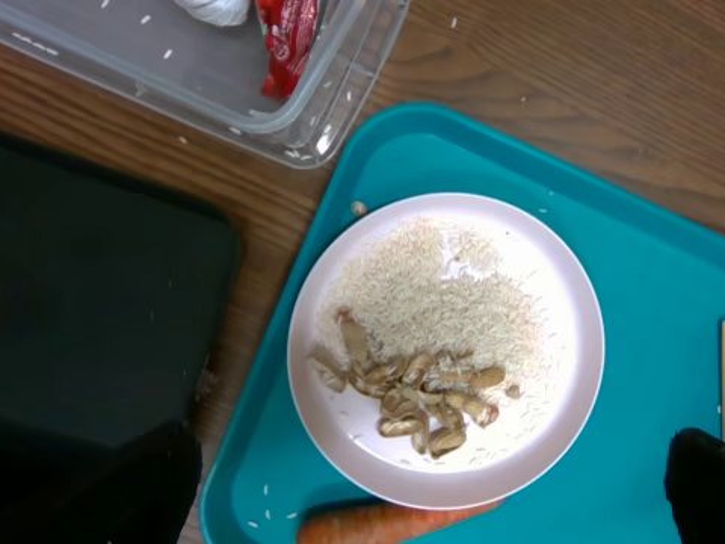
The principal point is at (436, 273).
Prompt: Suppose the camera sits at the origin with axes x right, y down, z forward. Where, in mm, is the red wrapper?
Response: -73, -119, 252

